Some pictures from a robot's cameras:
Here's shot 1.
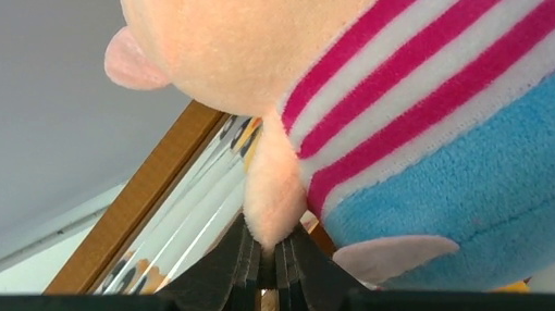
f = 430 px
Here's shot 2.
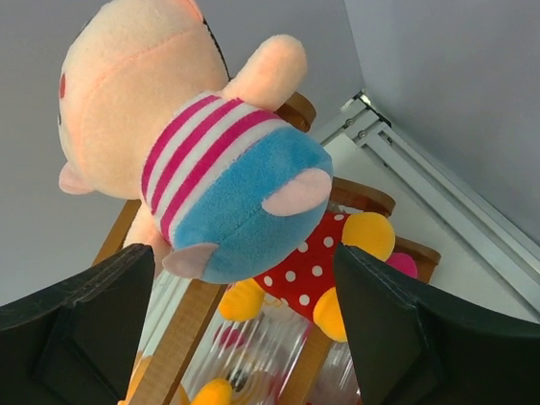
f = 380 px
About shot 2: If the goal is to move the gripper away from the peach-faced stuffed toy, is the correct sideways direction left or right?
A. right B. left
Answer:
A
